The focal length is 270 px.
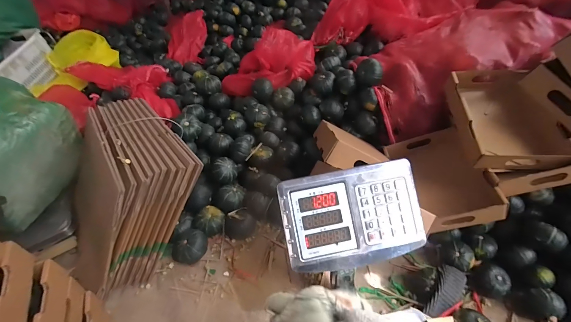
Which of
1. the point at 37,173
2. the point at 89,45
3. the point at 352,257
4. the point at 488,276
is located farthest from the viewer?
the point at 89,45

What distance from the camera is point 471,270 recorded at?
68.2 cm

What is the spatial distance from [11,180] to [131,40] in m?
1.567

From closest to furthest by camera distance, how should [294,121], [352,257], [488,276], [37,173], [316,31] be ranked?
[352,257] < [488,276] < [37,173] < [294,121] < [316,31]

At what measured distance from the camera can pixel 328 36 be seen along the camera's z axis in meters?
1.286

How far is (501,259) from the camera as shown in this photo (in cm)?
69.2

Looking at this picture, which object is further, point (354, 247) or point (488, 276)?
point (488, 276)

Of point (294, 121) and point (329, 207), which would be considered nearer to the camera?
point (329, 207)

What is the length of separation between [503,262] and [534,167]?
24.9cm

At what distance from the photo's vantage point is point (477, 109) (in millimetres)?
795

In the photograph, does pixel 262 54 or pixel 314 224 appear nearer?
pixel 314 224

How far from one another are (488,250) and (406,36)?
871 mm

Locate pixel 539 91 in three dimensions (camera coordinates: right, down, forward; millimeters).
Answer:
(640, -175, 680)

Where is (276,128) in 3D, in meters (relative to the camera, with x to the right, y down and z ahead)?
(-0.035, -0.129, 1.078)

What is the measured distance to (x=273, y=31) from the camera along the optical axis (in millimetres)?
1115

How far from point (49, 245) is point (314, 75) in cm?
108.1

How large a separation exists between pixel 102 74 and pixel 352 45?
4.169 feet

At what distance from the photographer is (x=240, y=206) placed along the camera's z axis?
0.886 metres

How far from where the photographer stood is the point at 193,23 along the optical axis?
5.074 ft

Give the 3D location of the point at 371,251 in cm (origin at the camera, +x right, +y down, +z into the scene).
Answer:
(14.9, 15.6, 46.5)

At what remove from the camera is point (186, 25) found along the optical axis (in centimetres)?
155.7

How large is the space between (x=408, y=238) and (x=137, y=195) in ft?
2.005

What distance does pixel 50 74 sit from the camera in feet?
4.959
